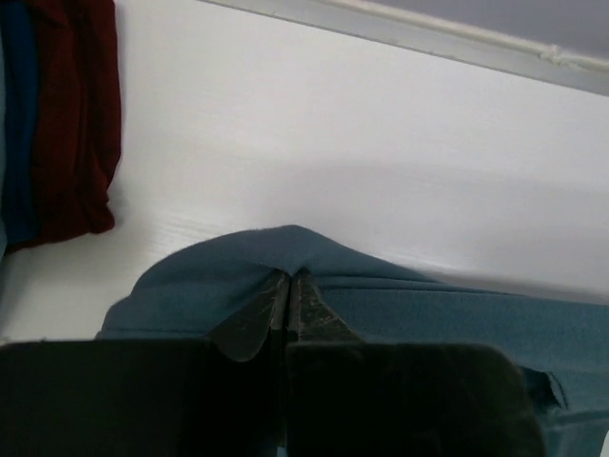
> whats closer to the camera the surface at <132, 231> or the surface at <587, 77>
surface at <132, 231>
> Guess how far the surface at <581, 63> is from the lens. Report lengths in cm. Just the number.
32
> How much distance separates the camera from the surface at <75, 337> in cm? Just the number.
27
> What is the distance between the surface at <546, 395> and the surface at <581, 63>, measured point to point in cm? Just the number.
28
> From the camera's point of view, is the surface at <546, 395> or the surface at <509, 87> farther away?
surface at <509, 87>
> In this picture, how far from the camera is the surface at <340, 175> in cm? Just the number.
29
